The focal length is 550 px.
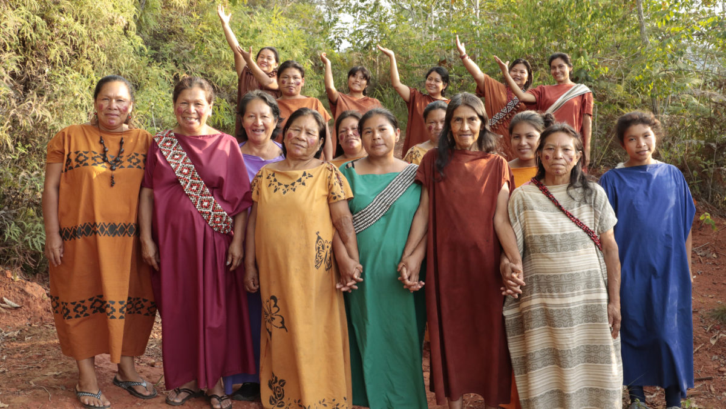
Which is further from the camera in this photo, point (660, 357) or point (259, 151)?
point (259, 151)

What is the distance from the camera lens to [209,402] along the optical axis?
320 cm

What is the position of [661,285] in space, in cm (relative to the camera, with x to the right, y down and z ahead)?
(165, 44, 305)

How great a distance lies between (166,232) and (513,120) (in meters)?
2.24

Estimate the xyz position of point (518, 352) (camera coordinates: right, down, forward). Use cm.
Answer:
(80, 76, 284)

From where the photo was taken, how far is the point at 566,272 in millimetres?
2732

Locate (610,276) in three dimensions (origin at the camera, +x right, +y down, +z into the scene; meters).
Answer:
(1.25, 0.36, 2.79)

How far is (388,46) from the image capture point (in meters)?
10.9

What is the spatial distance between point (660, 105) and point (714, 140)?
1.19 meters

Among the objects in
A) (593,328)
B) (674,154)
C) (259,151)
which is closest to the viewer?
(593,328)

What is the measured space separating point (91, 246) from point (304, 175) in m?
1.26

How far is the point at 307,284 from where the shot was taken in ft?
9.39

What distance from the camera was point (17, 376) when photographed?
3.55m

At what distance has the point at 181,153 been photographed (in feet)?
10.2

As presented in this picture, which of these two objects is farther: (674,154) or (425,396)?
(674,154)

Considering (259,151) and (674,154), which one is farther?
(674,154)

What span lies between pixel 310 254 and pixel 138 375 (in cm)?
142

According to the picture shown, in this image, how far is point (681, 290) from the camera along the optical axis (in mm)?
3102

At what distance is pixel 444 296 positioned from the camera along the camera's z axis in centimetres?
287

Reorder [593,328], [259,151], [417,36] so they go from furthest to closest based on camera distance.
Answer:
1. [417,36]
2. [259,151]
3. [593,328]

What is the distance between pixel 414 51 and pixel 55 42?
6.67m

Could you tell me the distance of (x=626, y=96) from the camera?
24.7 feet

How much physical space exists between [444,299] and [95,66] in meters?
5.01
